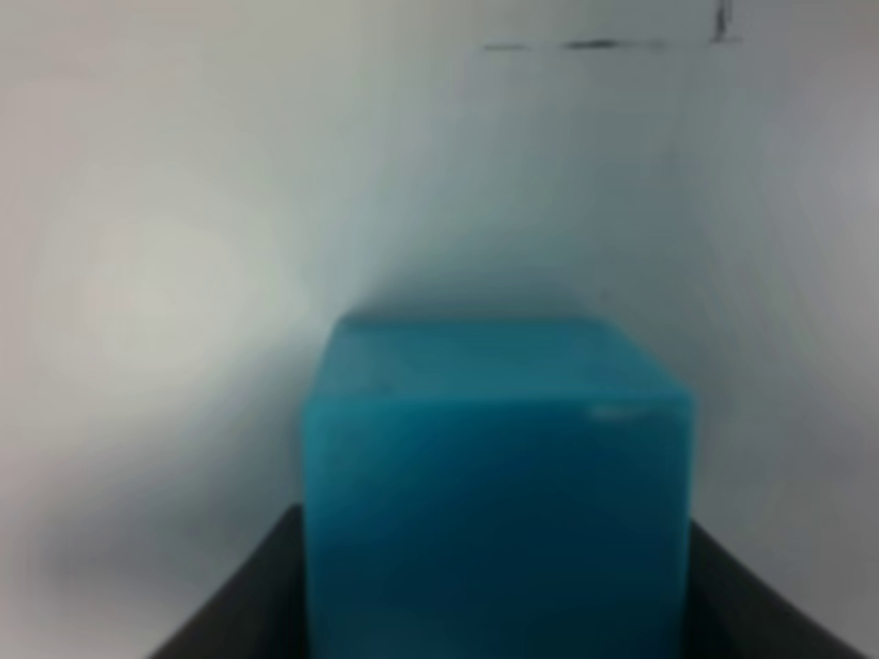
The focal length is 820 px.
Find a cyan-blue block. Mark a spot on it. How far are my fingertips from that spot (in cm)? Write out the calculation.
Where the fingertips would meet: pixel (468, 546), depth ≈ 12.0 cm
Cyan-blue block: pixel (495, 468), depth ≈ 9.2 cm
Forward = object depth - fingertip depth = 9.2 - 12.0 = -2.8 cm
Right of the fingertips ≈ 0.2 cm
Down from the fingertips ≈ -1.6 cm
Total distance = sqrt(forward^2 + right^2 + down^2) = sqrt((-2.8)^2 + 0.2^2 + (-1.6)^2) = 3.2 cm
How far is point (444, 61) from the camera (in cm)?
11.3
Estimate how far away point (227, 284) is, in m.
0.12
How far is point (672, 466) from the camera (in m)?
0.09
